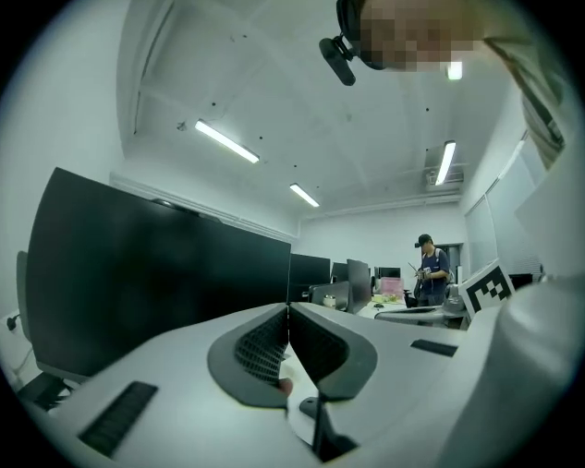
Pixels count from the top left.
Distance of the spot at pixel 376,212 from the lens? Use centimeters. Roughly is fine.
I'd estimate 364 centimeters.
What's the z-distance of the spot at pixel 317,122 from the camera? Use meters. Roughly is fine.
Estimated at 2.00 meters.
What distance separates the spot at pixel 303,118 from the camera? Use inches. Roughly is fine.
77 inches.
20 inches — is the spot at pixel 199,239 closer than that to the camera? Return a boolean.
true
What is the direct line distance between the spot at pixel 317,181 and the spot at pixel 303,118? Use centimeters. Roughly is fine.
approx 173 centimeters
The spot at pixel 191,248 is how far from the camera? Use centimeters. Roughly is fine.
It's 20 centimeters away.
